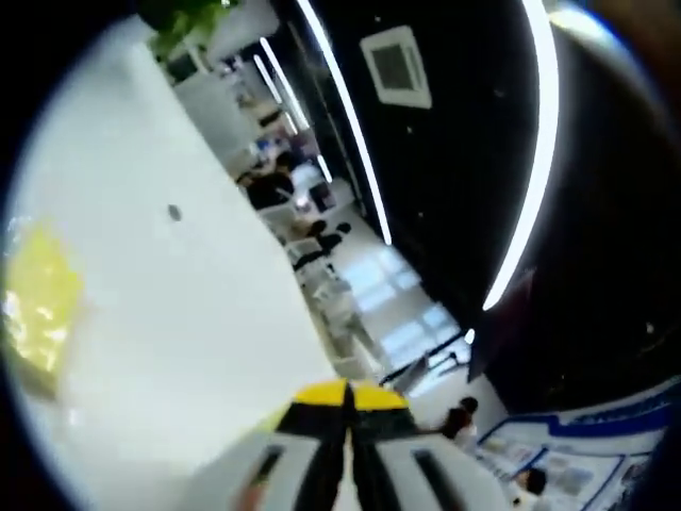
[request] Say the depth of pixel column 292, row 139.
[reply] 2.51 m
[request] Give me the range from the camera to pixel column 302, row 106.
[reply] 3.98 m
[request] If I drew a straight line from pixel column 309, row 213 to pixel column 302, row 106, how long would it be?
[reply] 2.97 m
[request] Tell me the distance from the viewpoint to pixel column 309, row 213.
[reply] 3.55 m
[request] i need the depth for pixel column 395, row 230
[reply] 4.92 m
